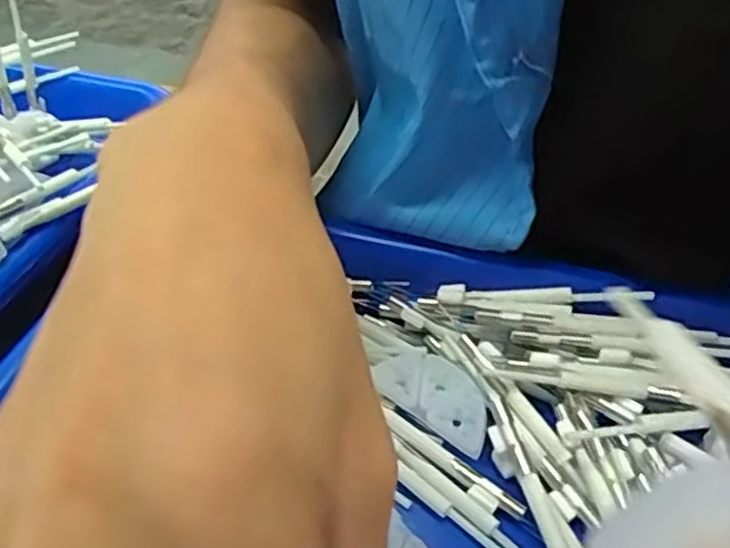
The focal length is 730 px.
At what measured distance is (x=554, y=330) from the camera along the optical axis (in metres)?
0.233

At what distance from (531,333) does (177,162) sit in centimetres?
12.7

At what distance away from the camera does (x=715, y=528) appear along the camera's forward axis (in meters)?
0.064

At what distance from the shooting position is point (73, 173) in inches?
10.51

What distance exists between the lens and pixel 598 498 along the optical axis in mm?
201

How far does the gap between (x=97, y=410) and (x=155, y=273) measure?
0.098ft

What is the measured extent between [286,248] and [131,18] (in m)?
2.185

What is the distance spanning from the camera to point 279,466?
108 mm

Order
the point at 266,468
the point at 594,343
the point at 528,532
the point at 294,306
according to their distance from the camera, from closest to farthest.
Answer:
the point at 266,468 → the point at 294,306 → the point at 528,532 → the point at 594,343

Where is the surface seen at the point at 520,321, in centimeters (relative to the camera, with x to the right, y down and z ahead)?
(4.8, 1.5, 23.6)

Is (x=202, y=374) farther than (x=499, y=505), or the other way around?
(x=499, y=505)

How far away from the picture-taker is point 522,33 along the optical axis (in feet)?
0.675

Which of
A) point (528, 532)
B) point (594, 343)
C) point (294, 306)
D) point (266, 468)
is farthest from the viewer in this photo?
point (594, 343)

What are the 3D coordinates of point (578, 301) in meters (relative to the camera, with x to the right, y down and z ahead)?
(0.066, 0.009, 0.238)

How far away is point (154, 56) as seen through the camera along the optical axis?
6.424 ft

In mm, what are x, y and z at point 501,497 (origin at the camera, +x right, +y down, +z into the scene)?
(37, 62, 203)

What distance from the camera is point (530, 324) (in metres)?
0.235

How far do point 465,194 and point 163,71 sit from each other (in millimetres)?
1870

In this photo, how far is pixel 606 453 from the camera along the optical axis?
0.688 feet

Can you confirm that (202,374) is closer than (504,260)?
Yes

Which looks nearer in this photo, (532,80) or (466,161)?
(532,80)

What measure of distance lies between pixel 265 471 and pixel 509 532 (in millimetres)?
113

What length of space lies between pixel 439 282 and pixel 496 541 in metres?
0.087
